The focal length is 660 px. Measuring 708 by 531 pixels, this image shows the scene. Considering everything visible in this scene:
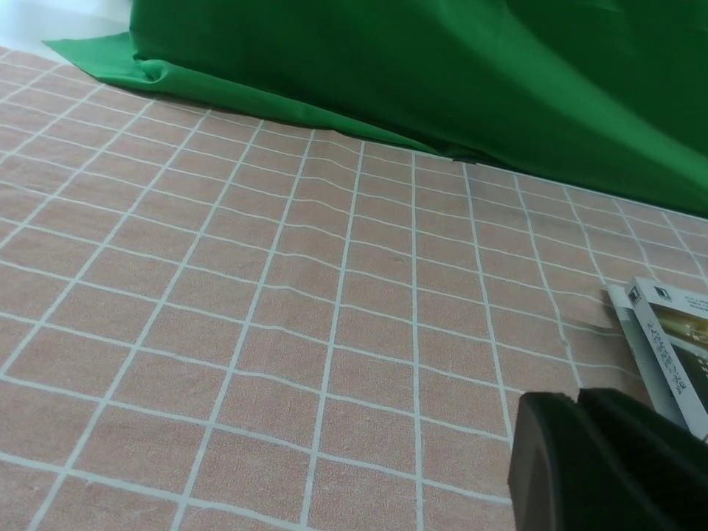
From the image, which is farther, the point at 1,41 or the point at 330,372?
the point at 1,41

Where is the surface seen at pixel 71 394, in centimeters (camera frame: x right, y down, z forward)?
(-12.4, 5.6, 28.6)

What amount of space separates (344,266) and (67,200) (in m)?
0.180

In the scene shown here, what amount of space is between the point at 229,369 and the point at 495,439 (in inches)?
5.27

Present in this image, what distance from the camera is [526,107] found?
592 millimetres

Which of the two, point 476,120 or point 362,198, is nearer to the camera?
point 362,198

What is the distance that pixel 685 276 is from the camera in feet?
1.746

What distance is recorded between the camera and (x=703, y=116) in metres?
0.613

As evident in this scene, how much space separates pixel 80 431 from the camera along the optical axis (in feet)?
0.889

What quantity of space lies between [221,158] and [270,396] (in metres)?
0.250

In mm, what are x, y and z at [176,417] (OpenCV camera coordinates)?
(-78, 67, 289)

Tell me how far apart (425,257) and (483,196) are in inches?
5.25

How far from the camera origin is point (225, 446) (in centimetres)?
28.2

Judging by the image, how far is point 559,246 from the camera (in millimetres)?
527

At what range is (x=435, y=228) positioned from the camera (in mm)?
500

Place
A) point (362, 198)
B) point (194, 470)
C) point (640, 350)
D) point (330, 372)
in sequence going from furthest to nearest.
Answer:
point (362, 198)
point (640, 350)
point (330, 372)
point (194, 470)

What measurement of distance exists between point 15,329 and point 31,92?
29.3 cm

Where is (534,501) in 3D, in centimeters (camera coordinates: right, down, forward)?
(2.8, 3.6, 10.4)

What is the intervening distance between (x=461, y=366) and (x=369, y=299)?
69 mm

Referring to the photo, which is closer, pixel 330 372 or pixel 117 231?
pixel 330 372

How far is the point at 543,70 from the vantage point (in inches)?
22.86

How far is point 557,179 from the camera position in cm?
63.1

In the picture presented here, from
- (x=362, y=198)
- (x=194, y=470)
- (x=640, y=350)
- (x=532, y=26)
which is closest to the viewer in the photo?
(x=194, y=470)
